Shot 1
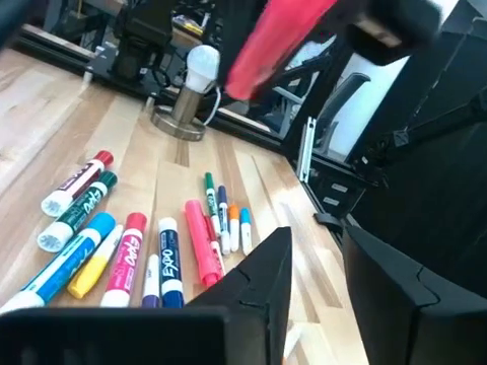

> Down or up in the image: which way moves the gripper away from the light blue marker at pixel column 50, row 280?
up
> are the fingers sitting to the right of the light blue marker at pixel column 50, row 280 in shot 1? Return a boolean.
true
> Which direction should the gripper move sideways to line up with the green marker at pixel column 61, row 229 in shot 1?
left
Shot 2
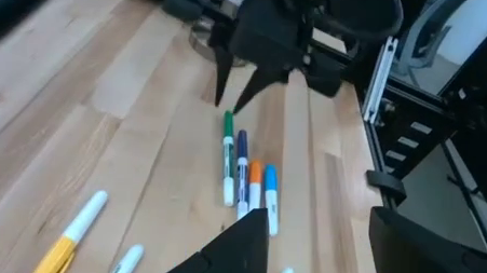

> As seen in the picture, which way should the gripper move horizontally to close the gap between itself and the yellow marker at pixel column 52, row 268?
left
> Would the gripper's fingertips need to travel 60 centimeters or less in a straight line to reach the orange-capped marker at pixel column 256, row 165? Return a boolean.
true
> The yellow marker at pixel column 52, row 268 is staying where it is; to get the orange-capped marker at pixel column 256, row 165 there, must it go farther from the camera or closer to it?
closer
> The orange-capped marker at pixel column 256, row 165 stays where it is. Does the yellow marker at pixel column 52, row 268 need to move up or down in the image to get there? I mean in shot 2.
up
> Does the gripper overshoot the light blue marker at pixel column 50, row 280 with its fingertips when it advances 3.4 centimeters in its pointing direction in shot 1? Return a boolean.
false
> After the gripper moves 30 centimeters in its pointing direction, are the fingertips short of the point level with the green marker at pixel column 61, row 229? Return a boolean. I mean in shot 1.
false
